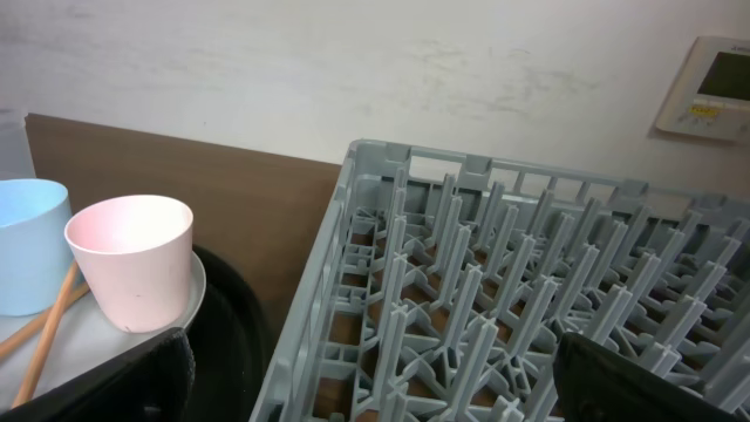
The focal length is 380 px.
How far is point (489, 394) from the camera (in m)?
0.270
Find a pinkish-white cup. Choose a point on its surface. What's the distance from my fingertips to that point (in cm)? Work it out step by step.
Where the fingertips would meet: pixel (370, 349), depth ≈ 9.5 cm
Pinkish-white cup: pixel (133, 258), depth ≈ 24.1 cm
Forward = object depth - fingertip depth = 24.1 - 9.5 = 14.6 cm
Right of the fingertips ≈ -15.2 cm
Down from the fingertips ≈ -0.4 cm
Distance = √(forward² + right² + down²) = √(14.6² + (-15.2)² + (-0.4)²) = 21.1 cm
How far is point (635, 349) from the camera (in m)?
0.330
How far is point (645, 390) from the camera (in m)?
0.065
